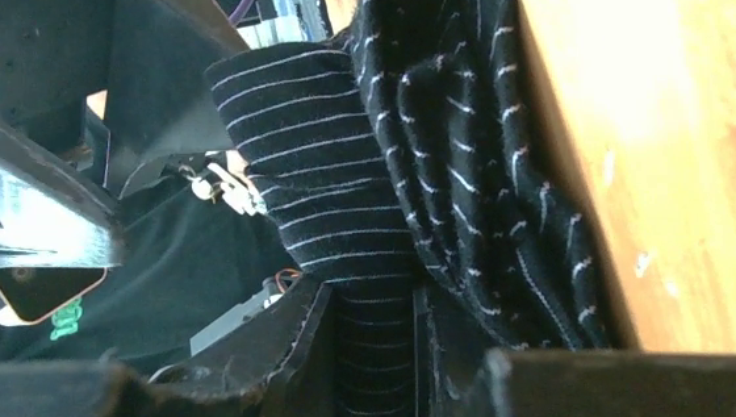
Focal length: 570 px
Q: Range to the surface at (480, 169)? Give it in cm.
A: 10.0 cm.
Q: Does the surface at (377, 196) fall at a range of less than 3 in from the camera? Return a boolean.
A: False
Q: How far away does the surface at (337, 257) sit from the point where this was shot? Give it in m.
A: 0.115 m.
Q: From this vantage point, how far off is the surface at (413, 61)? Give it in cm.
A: 10.8 cm.
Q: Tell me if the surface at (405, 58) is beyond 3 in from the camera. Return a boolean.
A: True
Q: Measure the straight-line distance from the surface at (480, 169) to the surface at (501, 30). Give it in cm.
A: 2.4 cm.
